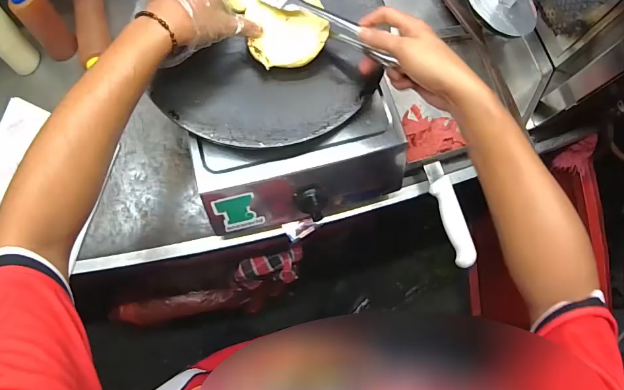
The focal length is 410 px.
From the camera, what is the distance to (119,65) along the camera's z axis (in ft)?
1.093

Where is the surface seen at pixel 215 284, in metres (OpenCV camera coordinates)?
(-0.276, 0.269, 1.154)

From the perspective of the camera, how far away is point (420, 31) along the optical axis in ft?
1.253

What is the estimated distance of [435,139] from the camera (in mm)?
589

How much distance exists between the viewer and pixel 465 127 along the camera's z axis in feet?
1.256

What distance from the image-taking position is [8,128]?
1.924 ft

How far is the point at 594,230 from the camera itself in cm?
70.6

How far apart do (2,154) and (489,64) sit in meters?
0.870

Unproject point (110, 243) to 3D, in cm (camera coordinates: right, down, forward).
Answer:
(-30.6, 8.4, 56.7)

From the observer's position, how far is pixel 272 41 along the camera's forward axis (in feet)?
1.498

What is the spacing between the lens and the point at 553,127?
26.29 inches

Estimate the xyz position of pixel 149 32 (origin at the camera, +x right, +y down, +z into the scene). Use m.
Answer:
(-0.159, -0.154, 0.348)

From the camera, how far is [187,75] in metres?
0.481
